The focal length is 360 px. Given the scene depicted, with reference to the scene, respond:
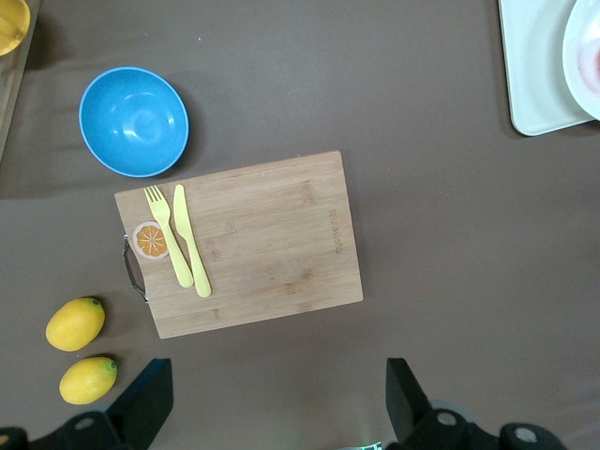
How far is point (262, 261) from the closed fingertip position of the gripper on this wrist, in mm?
390

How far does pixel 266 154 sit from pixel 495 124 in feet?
1.12

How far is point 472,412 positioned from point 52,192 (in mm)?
783

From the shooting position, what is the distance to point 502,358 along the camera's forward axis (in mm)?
630

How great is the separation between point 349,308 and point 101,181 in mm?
422

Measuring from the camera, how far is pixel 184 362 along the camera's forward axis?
595 mm

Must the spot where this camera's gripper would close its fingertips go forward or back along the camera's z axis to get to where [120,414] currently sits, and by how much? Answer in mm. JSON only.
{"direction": "back", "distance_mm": 51}

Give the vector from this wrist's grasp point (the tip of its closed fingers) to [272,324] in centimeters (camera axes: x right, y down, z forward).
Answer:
(-3.9, 9.3, 42.4)

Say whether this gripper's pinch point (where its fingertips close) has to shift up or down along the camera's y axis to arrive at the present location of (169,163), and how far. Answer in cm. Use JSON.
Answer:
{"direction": "up", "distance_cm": 14.8}

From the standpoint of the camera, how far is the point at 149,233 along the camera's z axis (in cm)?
52.7

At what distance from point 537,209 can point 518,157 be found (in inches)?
3.63

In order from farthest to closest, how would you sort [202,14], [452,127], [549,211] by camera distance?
[549,211], [452,127], [202,14]

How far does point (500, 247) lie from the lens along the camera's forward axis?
0.58m

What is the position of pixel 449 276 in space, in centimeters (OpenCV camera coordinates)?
(23.8, 7.6, 58.8)

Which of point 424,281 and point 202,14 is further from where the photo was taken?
point 424,281

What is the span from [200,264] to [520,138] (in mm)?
517

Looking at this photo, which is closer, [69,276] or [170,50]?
[170,50]

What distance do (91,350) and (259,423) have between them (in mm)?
306

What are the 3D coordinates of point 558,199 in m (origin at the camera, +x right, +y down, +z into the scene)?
(0.403, -0.047, 0.568)

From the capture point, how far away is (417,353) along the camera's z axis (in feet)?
2.03

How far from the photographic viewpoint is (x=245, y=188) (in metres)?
0.52

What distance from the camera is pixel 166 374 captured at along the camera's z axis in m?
0.14

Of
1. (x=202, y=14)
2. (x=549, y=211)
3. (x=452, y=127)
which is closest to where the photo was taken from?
(x=202, y=14)

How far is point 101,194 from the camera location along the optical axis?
0.53 m

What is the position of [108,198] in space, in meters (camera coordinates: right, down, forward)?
(-0.284, -0.045, 0.526)

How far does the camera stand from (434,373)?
24.77 inches

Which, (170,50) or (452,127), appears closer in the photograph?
(170,50)
